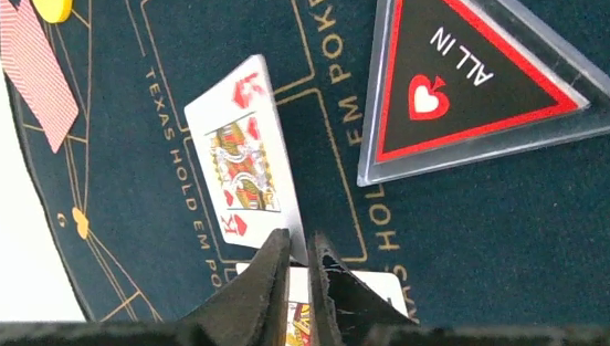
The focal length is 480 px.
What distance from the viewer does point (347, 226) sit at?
0.162m

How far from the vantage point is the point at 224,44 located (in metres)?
0.181

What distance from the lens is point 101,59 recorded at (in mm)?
253

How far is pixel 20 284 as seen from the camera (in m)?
0.460

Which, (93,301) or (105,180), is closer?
(105,180)

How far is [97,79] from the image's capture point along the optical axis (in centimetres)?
26.2

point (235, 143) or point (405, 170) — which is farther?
point (235, 143)

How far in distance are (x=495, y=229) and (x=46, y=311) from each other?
1.570 ft

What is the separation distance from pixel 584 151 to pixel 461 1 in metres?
0.043

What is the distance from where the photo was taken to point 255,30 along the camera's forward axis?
0.549ft

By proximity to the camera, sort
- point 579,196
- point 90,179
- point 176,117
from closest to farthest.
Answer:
point 579,196
point 176,117
point 90,179

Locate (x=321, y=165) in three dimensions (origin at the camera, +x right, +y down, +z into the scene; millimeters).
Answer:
(5, -3, 163)

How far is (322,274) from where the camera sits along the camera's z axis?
103mm

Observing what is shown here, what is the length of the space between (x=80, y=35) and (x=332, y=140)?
183mm

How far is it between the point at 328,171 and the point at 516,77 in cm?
7.3

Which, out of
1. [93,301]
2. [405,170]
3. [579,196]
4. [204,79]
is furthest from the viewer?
[93,301]

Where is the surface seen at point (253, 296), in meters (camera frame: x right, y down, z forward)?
(-0.010, 0.024, 0.090)

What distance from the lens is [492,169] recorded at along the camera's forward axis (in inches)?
4.77

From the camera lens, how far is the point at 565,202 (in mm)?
111

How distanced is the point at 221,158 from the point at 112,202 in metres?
0.142

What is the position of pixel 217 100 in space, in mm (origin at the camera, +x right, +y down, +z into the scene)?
(-32, -26, 172)

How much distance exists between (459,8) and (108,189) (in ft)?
0.805

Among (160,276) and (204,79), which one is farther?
(160,276)
